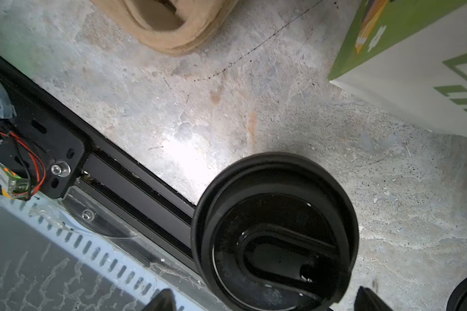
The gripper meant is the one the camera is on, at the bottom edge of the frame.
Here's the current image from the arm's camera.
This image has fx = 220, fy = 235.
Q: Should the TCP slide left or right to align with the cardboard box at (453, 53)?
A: That's right.
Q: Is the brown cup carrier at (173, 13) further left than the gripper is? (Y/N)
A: Y
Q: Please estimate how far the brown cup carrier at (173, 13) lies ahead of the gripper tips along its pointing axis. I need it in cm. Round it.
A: Looks like 15 centimetres.
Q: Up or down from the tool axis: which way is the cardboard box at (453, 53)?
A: Move up.
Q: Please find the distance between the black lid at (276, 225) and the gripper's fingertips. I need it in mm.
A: The gap is 31 millimetres.
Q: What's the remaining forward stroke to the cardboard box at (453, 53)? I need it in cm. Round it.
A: Looks like 3 centimetres.
